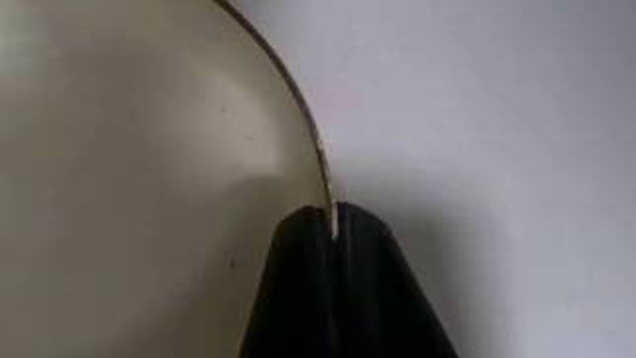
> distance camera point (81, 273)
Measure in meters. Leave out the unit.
0.158
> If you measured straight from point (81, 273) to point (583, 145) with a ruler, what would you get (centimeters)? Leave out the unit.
12.4
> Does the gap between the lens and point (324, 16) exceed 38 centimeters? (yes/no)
No
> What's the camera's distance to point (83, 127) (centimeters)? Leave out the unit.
16.0
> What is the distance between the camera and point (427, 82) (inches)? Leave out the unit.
6.5
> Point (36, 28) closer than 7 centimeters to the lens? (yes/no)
No
